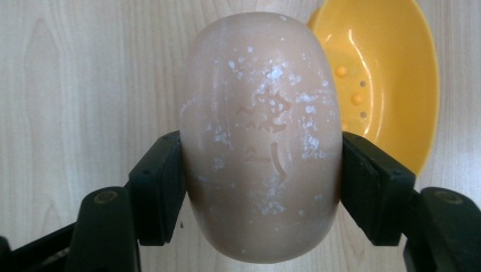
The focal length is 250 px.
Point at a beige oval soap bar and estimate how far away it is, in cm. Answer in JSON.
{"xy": [261, 137], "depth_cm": 7.3}
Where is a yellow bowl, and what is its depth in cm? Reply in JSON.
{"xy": [373, 34], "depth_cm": 15.8}
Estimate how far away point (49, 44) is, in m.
0.171
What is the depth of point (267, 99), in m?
0.072
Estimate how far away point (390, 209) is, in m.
0.068
